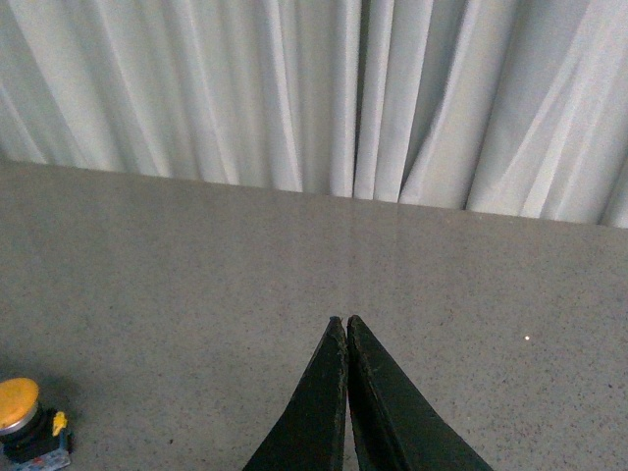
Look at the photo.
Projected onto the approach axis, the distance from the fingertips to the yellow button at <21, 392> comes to 10 cm.
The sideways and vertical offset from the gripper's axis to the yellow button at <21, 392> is 21 cm left and 15 cm down.
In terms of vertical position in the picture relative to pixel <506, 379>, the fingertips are further up.
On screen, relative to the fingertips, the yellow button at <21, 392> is lower.
